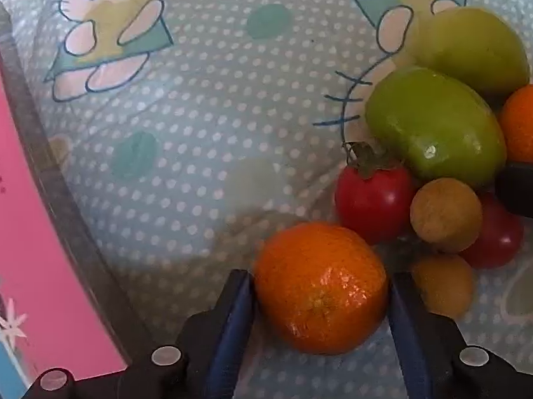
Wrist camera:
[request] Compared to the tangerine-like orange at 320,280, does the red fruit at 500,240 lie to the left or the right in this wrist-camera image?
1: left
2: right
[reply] 2
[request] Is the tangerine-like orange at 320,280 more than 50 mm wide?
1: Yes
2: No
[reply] 2
